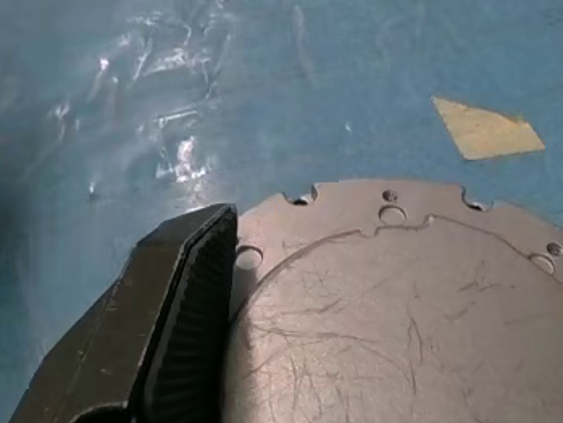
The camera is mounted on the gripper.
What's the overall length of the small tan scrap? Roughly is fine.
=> approximately 3 cm
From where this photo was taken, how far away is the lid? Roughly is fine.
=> approximately 8 cm
